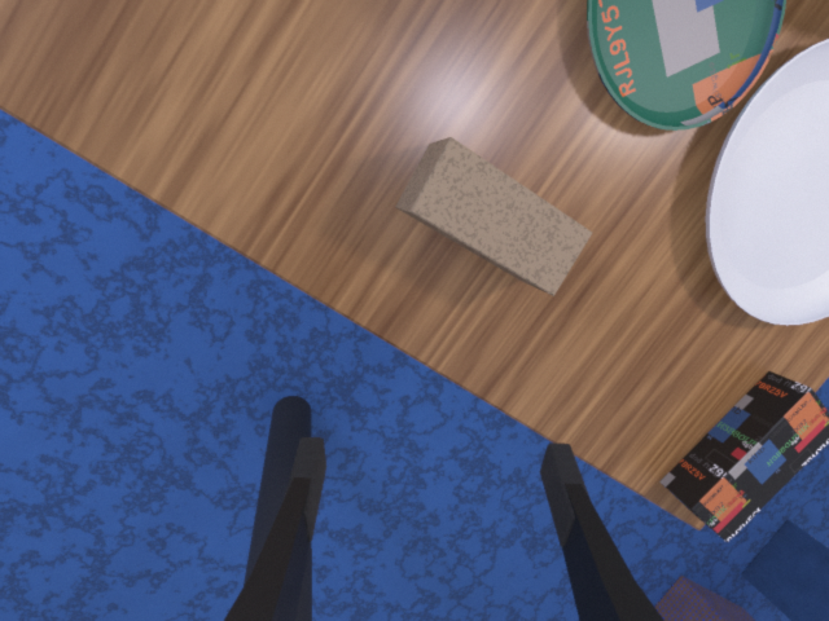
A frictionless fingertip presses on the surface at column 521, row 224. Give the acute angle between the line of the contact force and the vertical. 0°
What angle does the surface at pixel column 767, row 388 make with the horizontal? 90°
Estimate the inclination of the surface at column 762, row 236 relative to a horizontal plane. 0°
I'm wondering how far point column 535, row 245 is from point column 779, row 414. 25.5 centimeters
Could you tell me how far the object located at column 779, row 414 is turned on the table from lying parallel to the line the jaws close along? 48°
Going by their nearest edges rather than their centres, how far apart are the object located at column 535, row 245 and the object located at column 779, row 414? 21.9 centimeters
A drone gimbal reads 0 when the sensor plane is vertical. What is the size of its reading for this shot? 70°
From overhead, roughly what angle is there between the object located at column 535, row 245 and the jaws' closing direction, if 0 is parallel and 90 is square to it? 28°
